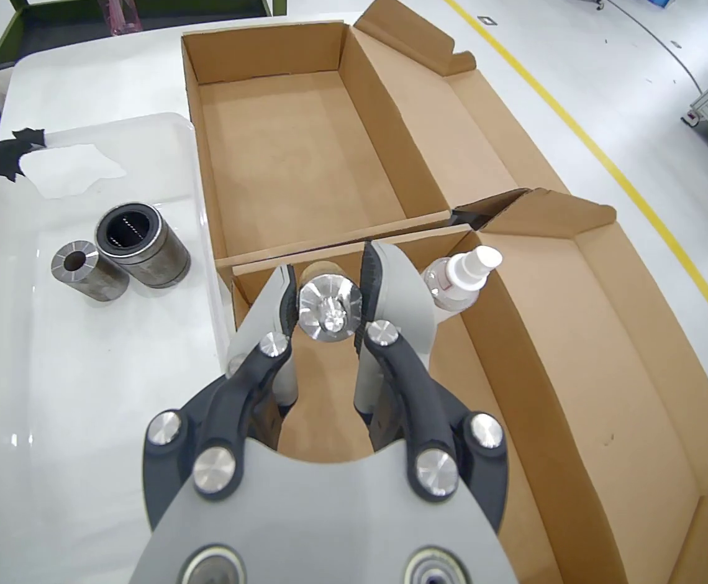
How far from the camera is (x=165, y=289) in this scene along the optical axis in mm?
275

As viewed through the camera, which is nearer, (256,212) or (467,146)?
(256,212)

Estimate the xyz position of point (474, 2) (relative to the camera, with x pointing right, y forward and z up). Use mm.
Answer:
(882, 1893, 2092)

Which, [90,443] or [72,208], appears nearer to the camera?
[90,443]

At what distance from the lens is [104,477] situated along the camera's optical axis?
0.728 ft

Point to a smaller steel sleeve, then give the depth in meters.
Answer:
(88, 273), 0.221 meters

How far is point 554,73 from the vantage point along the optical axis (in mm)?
1699

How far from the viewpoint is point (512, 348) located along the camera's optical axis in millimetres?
255

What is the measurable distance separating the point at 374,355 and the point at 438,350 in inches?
8.68

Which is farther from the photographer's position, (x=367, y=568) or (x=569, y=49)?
(x=569, y=49)

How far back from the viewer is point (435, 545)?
5.2 centimetres

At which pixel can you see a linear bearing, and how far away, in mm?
(143, 253), 216 mm

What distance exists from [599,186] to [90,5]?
2.054 metres

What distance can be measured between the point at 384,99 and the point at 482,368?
0.309 meters

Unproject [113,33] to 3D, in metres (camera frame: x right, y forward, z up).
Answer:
(-0.572, 0.579, 0.610)

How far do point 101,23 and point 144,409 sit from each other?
1031mm

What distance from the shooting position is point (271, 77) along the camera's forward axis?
385 mm

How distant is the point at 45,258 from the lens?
0.265 meters

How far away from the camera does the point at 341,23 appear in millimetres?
350
